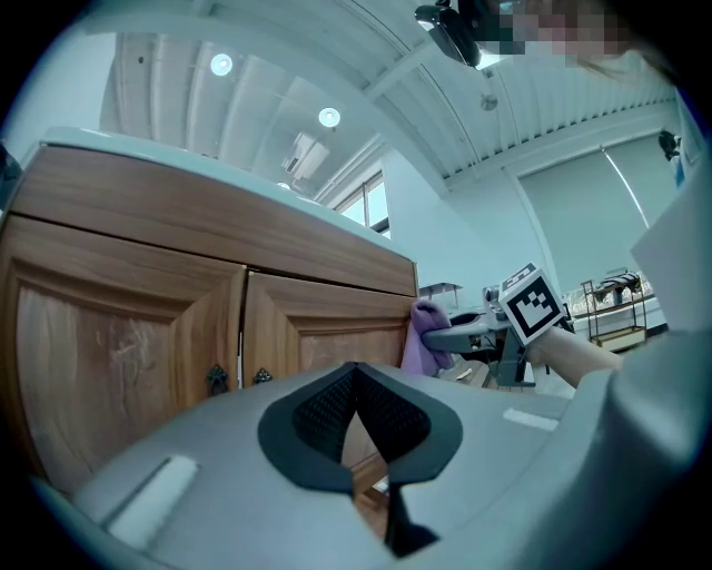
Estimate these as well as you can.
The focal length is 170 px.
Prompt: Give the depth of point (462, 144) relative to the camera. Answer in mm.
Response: It's roughly 1871 mm from the lens.

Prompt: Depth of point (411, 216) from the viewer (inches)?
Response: Estimated at 123.5 in.

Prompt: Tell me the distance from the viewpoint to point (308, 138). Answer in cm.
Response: It's about 381.5 cm away.

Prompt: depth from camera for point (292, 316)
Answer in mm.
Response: 149 mm from the camera.

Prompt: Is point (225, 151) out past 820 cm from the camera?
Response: no

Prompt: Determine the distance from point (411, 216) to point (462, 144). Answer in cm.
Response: About 158.2 cm apart.

